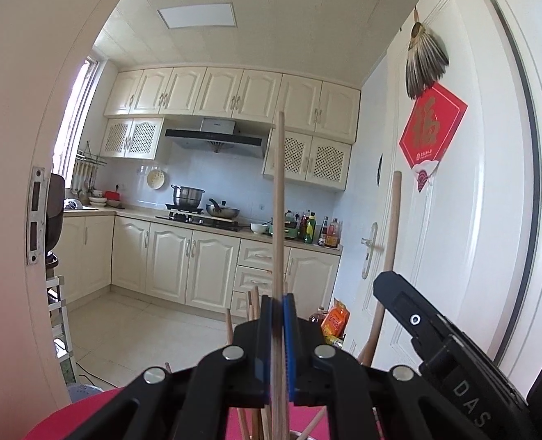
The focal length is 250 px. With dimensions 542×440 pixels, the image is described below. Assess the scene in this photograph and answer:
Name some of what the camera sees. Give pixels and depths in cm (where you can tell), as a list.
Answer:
- wooden pole [391, 244]
- red paper square [432, 128]: 61.9 cm
- white door [477, 211]: 40.1 cm
- feather fan [424, 62]: 60.4 cm
- wok [222, 211]: 215.6 cm
- pink tabletop [46, 436]

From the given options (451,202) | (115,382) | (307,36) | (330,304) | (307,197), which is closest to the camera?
(451,202)

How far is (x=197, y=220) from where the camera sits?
2.099m

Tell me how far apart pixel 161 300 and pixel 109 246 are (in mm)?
695

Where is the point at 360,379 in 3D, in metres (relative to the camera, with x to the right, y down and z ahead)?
(0.027, 0.047, 0.060)

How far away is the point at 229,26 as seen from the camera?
1463 mm

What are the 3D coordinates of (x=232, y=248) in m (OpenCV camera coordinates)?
(-0.305, 0.225, 1.972)

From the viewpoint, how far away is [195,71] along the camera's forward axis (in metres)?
2.067

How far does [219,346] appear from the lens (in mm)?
1589

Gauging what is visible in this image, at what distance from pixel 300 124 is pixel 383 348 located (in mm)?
1867

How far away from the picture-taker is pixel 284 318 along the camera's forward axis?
0.101 metres

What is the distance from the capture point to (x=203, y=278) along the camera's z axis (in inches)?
78.27

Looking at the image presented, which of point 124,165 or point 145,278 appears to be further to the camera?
point 124,165

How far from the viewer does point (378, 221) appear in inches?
38.86

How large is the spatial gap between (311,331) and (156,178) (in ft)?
8.870

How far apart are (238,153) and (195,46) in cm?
112.7

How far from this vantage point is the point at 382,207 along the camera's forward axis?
38.20 inches

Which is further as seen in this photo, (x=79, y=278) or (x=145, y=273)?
(x=145, y=273)
